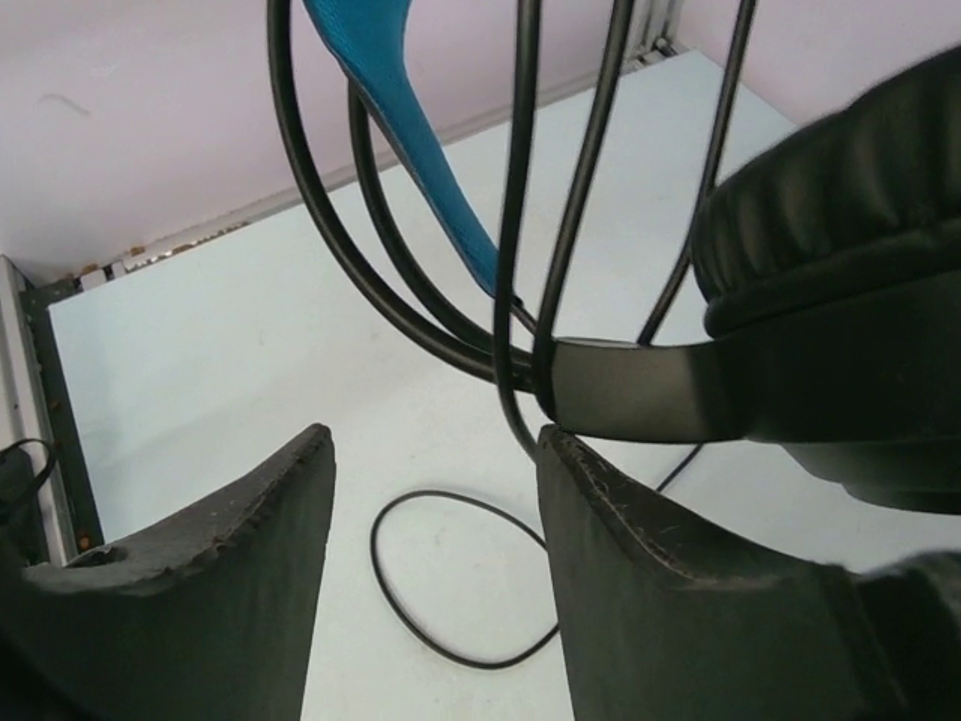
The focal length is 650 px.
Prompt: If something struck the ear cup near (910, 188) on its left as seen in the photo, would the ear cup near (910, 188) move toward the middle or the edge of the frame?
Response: The edge

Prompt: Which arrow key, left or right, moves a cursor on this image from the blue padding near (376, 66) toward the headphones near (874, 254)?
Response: Right

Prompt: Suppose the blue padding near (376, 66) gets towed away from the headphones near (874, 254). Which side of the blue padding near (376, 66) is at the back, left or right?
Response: Right

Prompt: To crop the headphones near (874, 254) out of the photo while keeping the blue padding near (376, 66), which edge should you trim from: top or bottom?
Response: Bottom

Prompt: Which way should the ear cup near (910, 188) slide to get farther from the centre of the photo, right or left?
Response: Right

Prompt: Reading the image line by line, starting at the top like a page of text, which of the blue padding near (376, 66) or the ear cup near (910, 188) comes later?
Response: The ear cup

